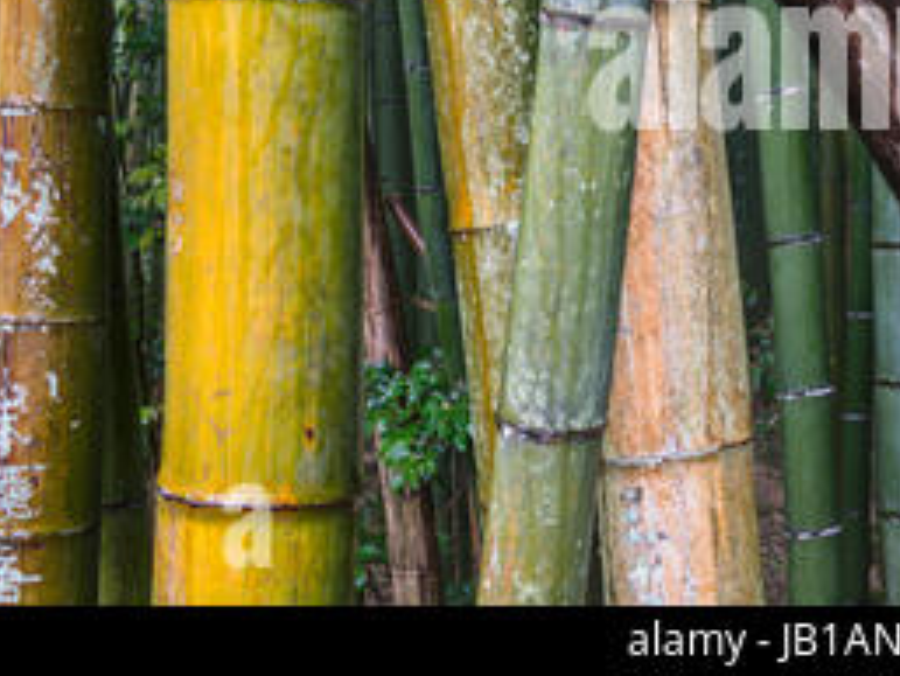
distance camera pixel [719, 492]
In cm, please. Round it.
127
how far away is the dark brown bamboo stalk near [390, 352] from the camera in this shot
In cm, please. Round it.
240
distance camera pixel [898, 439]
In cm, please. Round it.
207
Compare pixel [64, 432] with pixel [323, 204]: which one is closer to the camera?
pixel [323, 204]
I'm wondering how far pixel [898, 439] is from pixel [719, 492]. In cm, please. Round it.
82
